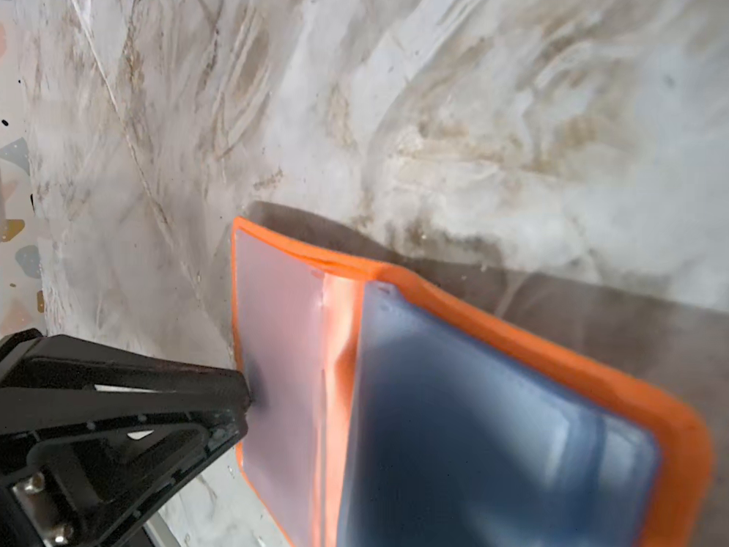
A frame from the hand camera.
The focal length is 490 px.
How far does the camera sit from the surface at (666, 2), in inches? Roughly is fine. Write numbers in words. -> Three inches.
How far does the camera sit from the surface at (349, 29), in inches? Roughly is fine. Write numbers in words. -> Five inches.
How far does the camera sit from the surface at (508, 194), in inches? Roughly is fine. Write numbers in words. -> Four inches.
